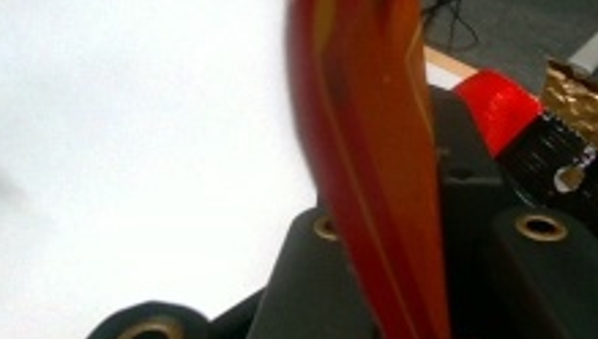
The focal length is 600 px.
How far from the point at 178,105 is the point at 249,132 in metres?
0.079

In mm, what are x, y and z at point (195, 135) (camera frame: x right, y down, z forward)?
(-88, -30, 517)

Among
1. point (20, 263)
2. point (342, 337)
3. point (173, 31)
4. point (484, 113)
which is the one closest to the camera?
point (342, 337)

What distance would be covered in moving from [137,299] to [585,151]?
311mm

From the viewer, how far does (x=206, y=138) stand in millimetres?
515

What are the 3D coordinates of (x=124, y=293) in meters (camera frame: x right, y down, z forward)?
(-0.116, 0.082, 0.419)

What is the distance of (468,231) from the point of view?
0.079 m

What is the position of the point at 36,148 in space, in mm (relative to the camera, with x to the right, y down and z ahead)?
(-220, -19, 519)

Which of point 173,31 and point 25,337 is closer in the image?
point 25,337

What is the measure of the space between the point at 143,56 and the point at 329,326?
57.6 centimetres

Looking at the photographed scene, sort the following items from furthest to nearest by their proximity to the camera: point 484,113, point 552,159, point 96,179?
point 96,179 → point 484,113 → point 552,159

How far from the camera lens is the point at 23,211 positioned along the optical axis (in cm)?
47.4

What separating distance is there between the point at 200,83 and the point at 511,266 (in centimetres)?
51.9

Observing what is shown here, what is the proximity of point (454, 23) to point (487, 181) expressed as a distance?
174.2 cm

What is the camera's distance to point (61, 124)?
53.8 centimetres

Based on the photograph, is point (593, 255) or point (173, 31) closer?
point (593, 255)

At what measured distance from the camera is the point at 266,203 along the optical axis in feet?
1.512

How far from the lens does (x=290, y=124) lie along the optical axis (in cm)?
51.8

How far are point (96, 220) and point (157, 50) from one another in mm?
212

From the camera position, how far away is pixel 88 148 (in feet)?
1.687

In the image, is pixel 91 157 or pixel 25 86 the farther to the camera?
pixel 25 86

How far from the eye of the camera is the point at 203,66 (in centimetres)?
58.1

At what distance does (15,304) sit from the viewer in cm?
42.0
